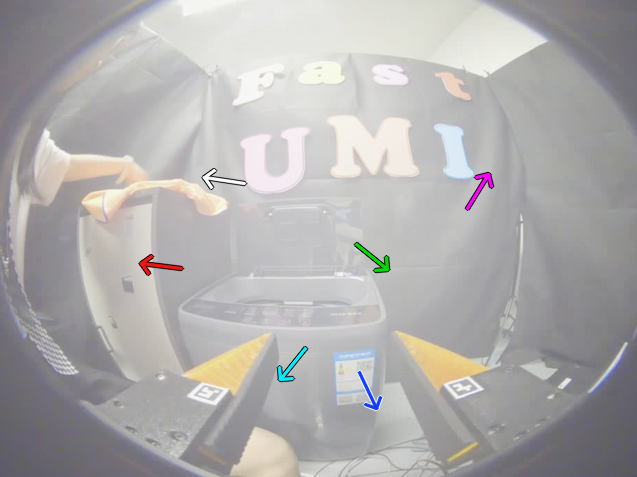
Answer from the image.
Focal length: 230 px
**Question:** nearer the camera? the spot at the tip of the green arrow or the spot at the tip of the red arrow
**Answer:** The spot at the tip of the red arrow

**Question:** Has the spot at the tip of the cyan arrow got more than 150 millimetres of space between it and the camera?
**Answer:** Yes

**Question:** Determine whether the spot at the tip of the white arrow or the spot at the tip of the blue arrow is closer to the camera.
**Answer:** The spot at the tip of the blue arrow

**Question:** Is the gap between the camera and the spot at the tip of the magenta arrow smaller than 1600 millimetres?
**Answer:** Yes

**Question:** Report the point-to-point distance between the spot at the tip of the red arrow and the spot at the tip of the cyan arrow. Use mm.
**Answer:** 339 millimetres

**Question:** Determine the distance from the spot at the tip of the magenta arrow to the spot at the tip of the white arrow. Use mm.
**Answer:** 1218 millimetres

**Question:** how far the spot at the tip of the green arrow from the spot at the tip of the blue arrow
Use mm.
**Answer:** 555 millimetres

